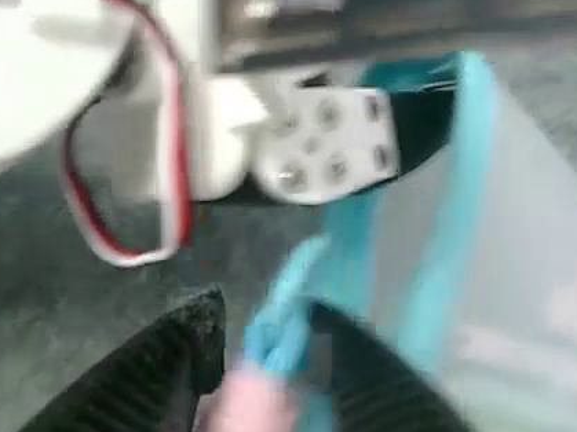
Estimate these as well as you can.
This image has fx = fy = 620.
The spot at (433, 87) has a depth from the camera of 165mm.
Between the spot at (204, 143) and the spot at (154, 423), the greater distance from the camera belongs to the spot at (204, 143).
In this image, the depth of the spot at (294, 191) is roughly 120mm.
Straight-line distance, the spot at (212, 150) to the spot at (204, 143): 2mm.
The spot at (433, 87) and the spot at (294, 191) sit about 65mm from each other.
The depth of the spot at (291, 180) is 120mm.
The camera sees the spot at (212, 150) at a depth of 112mm.
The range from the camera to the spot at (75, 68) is 96mm.
